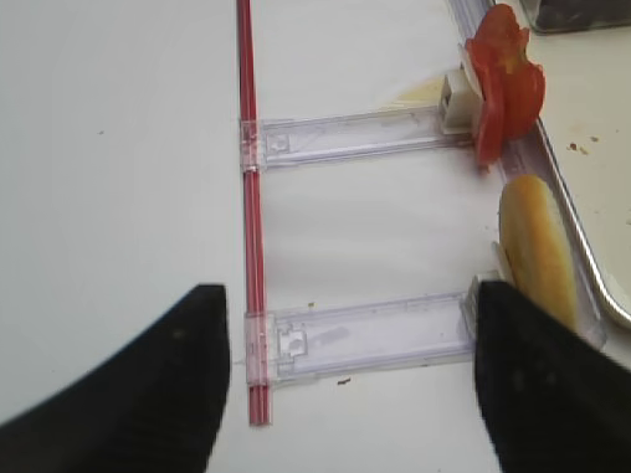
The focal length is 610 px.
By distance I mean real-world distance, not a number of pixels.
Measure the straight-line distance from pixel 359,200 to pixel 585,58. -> The estimated distance from pixel 585,58 to pixel 359,200 is 19.7 cm.
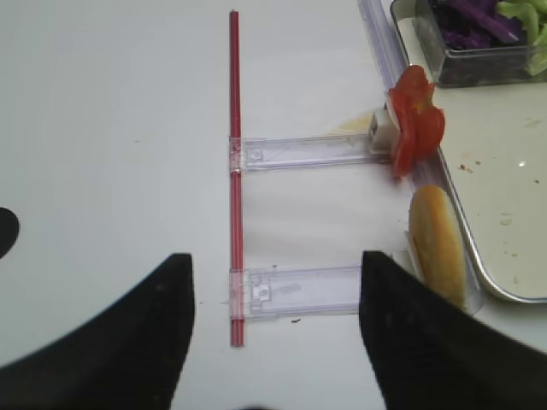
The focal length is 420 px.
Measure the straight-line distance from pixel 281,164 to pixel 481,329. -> The estimated distance from pixel 481,329 to pixel 281,164 is 32.6 cm.
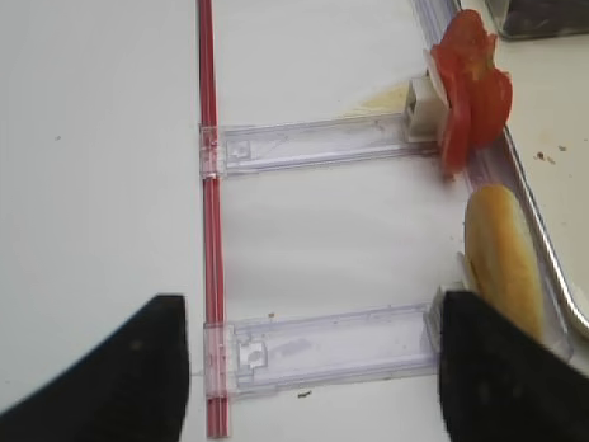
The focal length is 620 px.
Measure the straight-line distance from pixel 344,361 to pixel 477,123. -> The estimated distance from pixel 477,123 to pixel 344,361 is 15.1 cm.
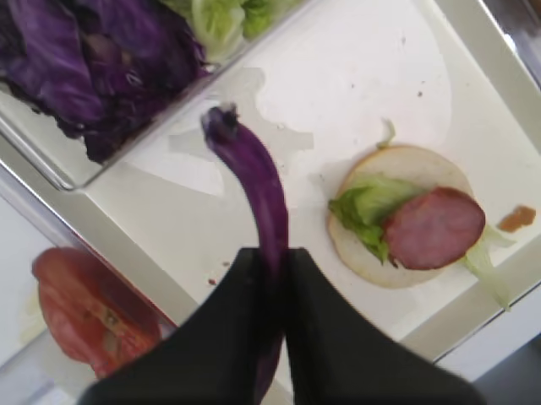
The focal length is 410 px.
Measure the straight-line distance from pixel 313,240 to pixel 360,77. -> The estimated distance from pixel 360,77 to pixel 313,240 is 10.5 cm.
